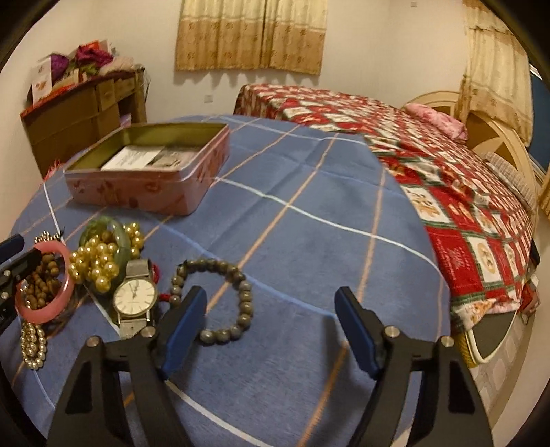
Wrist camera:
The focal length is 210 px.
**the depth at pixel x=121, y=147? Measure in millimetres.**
275 millimetres.

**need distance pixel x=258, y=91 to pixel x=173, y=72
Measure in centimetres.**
139.8 centimetres.

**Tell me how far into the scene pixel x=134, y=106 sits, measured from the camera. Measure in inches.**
50.4 inches.

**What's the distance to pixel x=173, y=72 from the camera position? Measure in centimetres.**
145.4 centimetres.

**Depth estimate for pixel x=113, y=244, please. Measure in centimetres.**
12.4 centimetres.

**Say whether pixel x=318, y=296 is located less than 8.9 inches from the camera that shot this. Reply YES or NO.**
YES.

